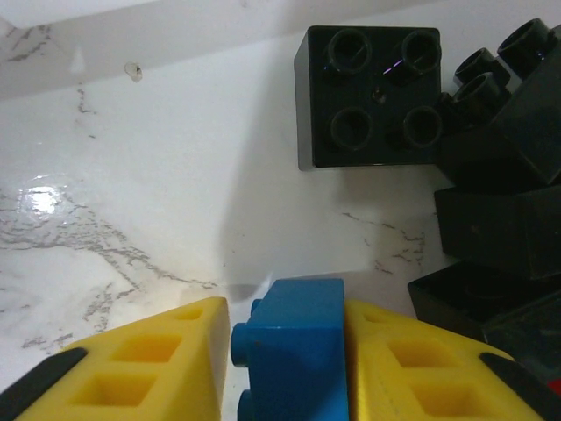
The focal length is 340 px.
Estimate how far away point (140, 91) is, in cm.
9.0
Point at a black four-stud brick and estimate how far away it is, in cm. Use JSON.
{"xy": [368, 96], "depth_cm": 7.5}
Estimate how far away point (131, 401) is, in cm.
6.0
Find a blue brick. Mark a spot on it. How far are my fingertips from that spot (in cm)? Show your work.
Where the fingertips would meet: at (282, 316), depth ≈ 9.5 cm
Blue brick: at (289, 346), depth ≈ 7.0 cm
Forward = object depth − fingertip depth = 7.0 − 9.5 = -2.5 cm
Right of the fingertips ≈ 0.1 cm
Down from the fingertips ≈ -0.1 cm
Straight-line distance = √(forward² + right² + down²) = √((-2.5)² + 0.1² + (-0.1)²) = 2.5 cm
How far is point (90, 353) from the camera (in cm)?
6.3
